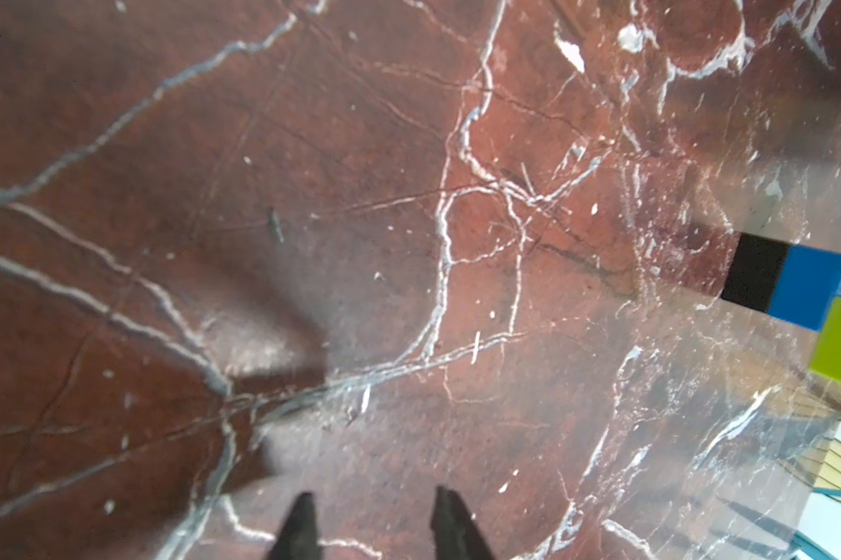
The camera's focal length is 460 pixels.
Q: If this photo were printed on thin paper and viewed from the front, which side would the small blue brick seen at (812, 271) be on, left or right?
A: right
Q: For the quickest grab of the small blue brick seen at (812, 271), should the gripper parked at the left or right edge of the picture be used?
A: right
